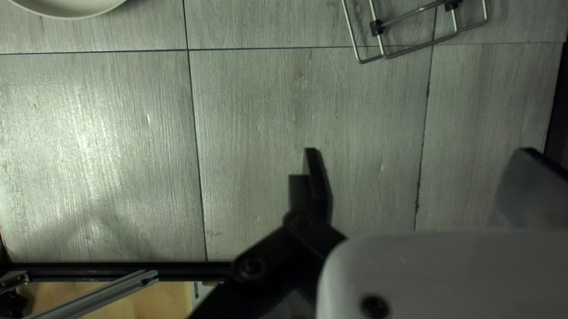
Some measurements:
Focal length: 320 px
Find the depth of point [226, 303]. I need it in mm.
It's 90 millimetres away.
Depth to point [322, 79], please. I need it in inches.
Roughly 16 inches.
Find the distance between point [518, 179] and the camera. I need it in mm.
The depth is 138 millimetres.
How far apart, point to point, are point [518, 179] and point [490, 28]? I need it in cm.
They're about 34 centimetres apart.
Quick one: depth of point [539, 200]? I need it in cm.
The camera is 13 centimetres from point [539, 200].
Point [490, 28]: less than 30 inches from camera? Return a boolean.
True
